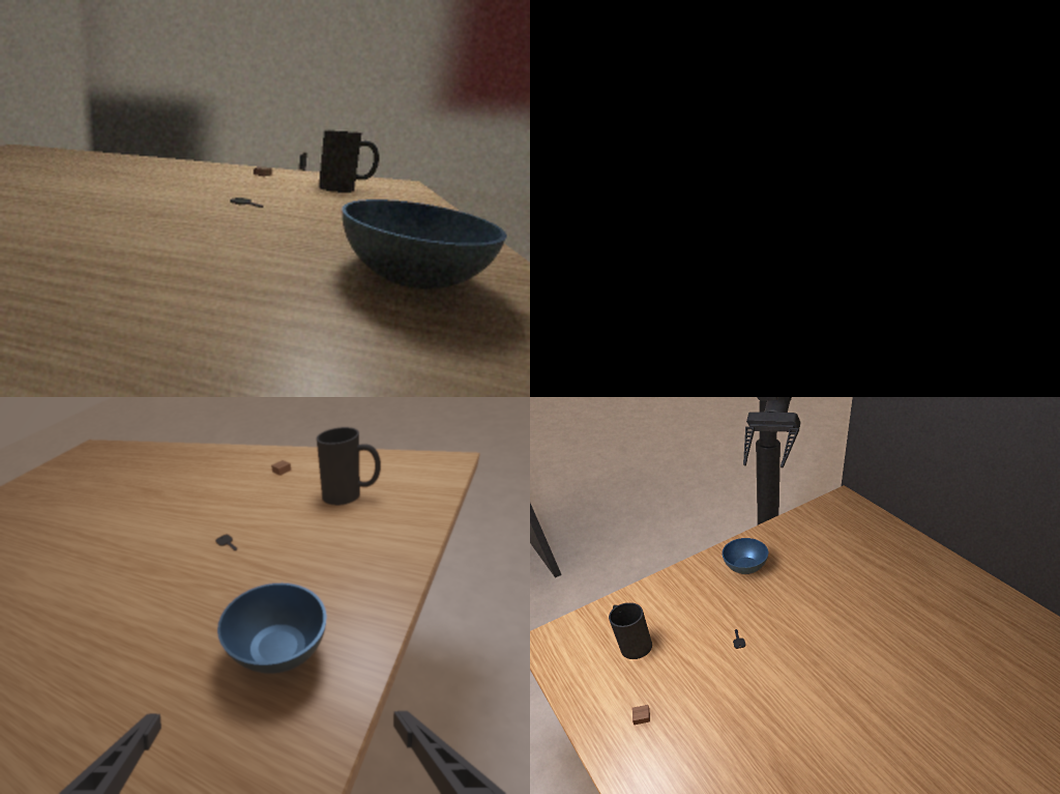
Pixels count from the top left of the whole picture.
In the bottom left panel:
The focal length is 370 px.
farther from camera: the bowl located at 272,626 than the mug located at 343,465?

Nope.

distance camera the block located at 281,467
Measure in cm. No need to be exact.

It's 76 cm away.

is point 465,601 more distant from the lens than the key located at 226,540

Yep.

Estimate the camera's range to point 179,684. Measure in cm. No need to be exact.

42 cm or so.

What's the 3D distance point 465,601 to the block located at 281,467 (cm)? No need to be exact.

It's about 88 cm.

